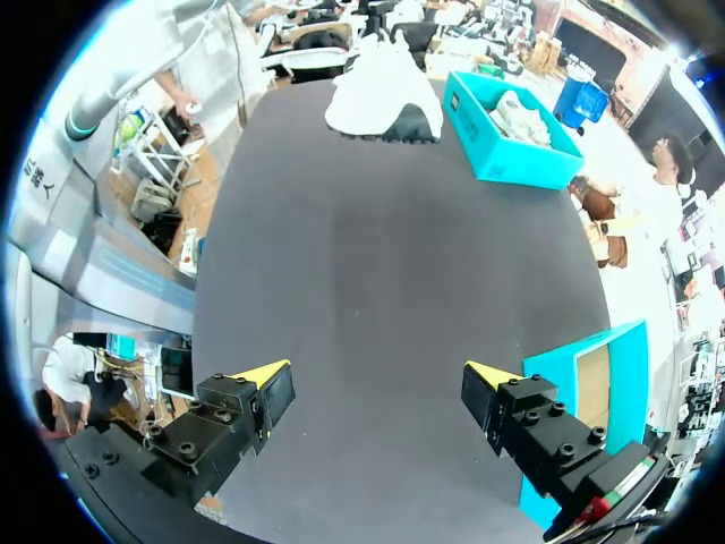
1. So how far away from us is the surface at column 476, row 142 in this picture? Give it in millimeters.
461
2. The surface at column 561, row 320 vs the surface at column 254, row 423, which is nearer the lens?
surface at column 254, row 423
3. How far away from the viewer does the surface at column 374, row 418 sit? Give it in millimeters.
341
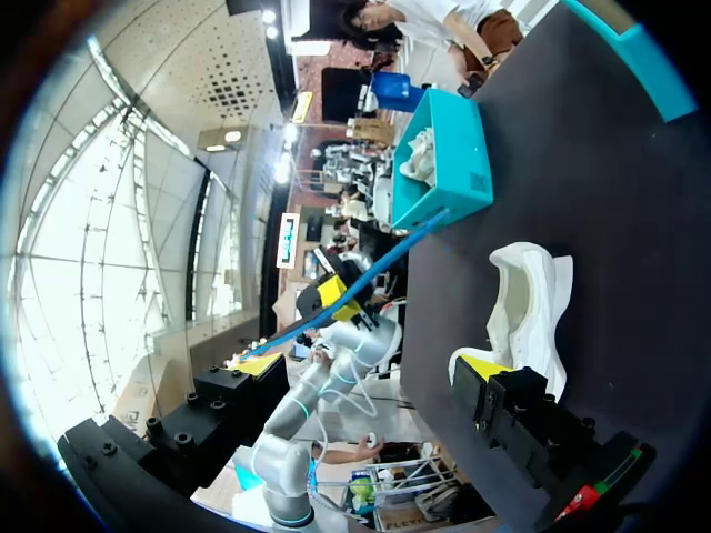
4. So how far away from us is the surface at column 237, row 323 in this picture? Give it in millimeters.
6644
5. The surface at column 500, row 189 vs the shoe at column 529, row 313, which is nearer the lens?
shoe at column 529, row 313
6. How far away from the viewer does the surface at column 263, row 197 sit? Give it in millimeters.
6557
